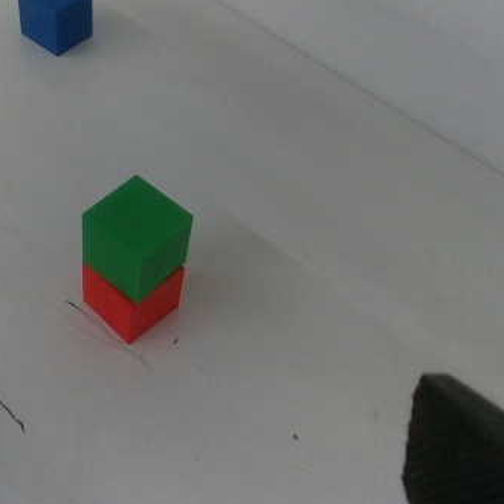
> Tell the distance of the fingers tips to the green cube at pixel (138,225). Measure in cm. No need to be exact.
31
